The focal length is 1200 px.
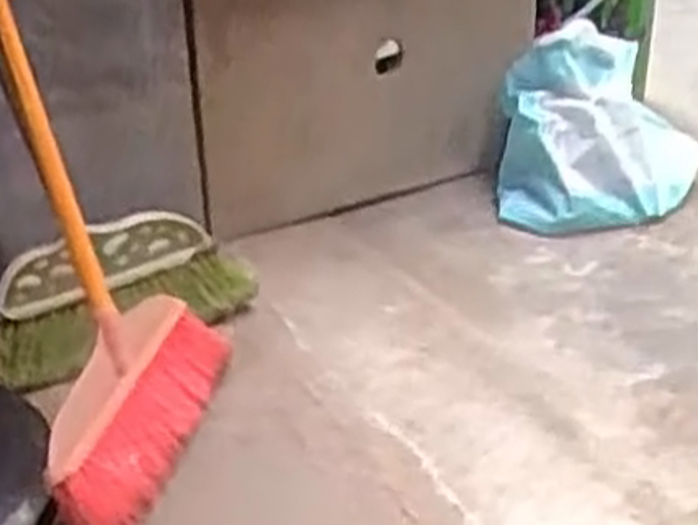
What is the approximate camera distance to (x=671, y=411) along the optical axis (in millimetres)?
1381

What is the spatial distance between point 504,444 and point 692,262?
1.716 ft

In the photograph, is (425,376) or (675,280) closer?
(425,376)

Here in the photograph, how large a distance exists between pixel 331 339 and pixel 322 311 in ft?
0.326

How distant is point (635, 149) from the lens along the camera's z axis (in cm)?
181.2

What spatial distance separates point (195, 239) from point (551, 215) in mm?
609

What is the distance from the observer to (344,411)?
1.383 meters

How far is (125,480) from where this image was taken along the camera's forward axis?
1.189 m

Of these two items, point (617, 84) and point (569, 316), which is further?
point (617, 84)

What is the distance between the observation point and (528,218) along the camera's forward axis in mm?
1864

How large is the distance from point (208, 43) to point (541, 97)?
51.1cm

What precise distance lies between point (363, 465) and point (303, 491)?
7.2 centimetres

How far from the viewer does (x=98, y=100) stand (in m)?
1.498

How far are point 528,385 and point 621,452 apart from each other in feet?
0.569

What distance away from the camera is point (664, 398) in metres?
1.407

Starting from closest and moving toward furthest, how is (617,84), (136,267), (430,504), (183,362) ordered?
(430,504)
(183,362)
(136,267)
(617,84)

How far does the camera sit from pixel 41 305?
1400 millimetres

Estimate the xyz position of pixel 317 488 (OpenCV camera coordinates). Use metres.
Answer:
(-0.032, 0.235, 1.262)

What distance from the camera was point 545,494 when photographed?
1.250 metres

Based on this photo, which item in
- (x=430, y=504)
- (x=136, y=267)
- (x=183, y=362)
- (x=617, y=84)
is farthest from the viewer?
(x=617, y=84)

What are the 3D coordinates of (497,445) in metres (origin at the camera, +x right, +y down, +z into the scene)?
(0.163, 0.200, 1.317)

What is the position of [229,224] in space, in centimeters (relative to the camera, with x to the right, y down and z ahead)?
(-22.0, -7.0, 223.1)

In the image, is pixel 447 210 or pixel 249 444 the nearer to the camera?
pixel 249 444
